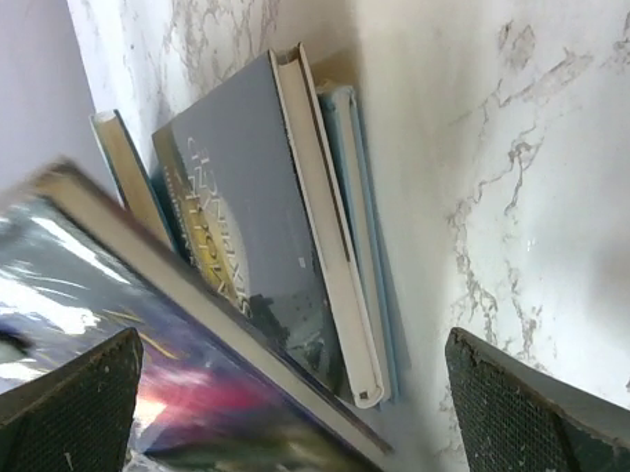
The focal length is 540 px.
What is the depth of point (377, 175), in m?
0.223
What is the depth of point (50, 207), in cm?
14.9
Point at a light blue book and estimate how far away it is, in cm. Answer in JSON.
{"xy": [339, 106], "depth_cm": 21.4}
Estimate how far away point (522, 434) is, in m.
0.097
